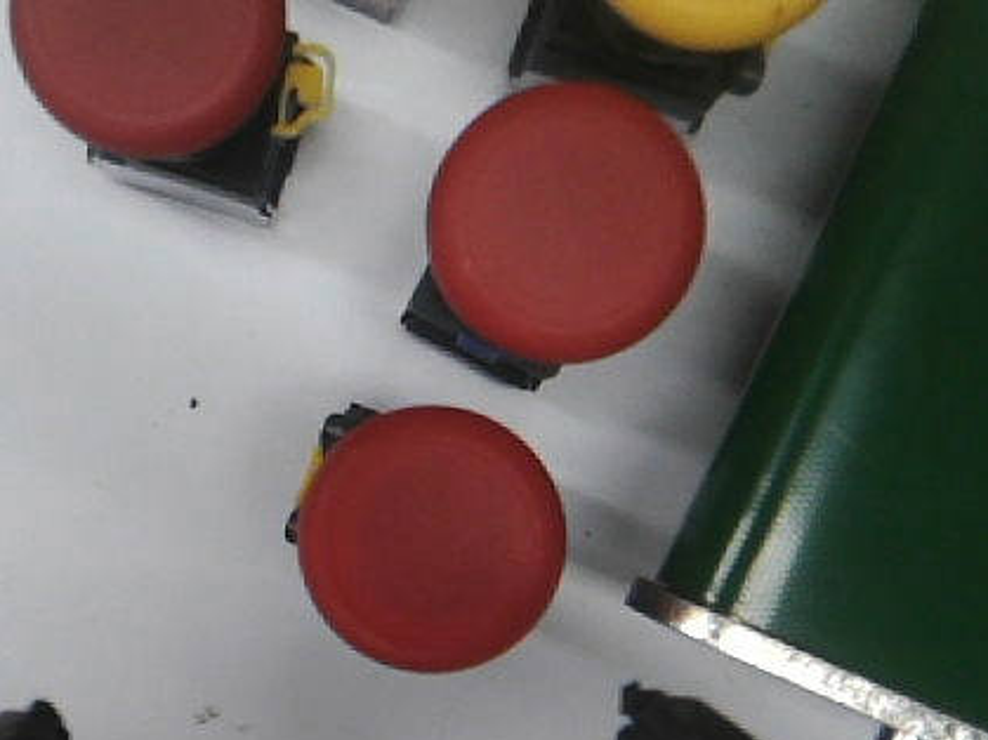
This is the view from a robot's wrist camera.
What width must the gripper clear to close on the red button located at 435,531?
Around 3.8 centimeters
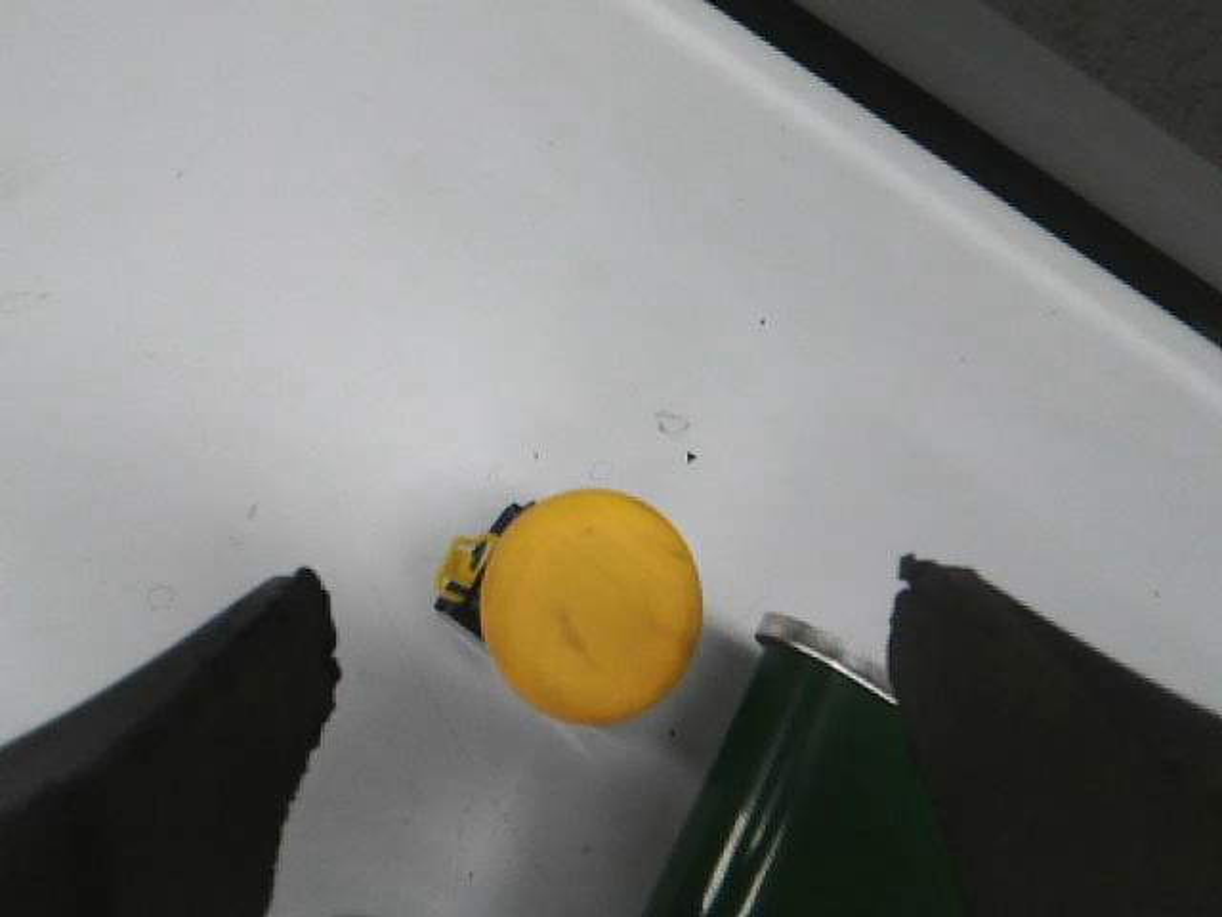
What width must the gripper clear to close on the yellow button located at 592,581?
Around 3.8 centimeters
